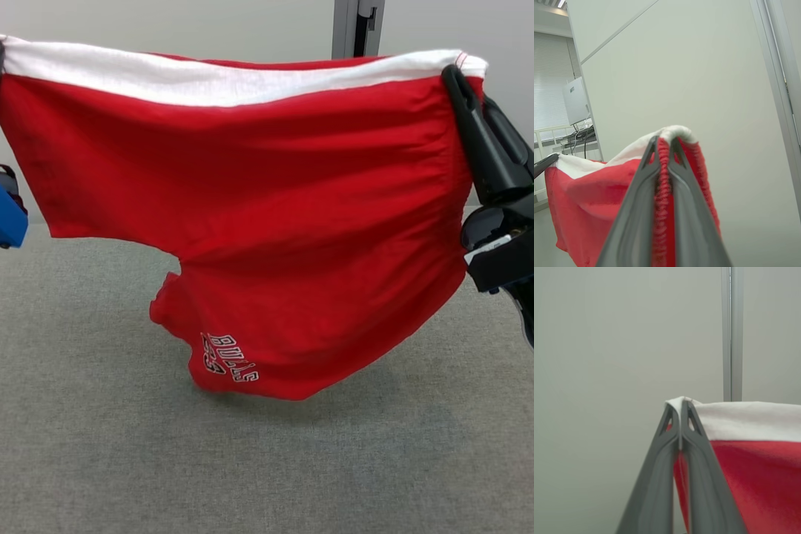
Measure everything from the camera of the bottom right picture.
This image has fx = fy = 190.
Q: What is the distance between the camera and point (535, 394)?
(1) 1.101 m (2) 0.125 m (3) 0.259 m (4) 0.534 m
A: 4
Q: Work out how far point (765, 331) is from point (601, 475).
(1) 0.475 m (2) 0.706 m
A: 2
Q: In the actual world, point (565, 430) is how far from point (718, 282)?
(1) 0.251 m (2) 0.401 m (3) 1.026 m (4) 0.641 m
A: 4
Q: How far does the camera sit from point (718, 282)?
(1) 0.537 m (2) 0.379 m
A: 1
